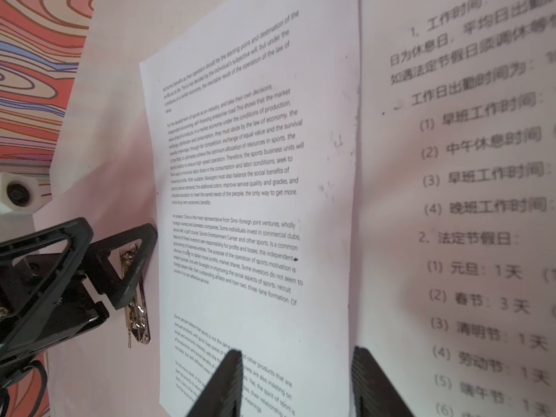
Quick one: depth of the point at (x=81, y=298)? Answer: ~265 mm
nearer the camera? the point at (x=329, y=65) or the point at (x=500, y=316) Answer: the point at (x=500, y=316)
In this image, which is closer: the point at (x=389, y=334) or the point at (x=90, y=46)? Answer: the point at (x=389, y=334)
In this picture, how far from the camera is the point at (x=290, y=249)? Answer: ~148 mm
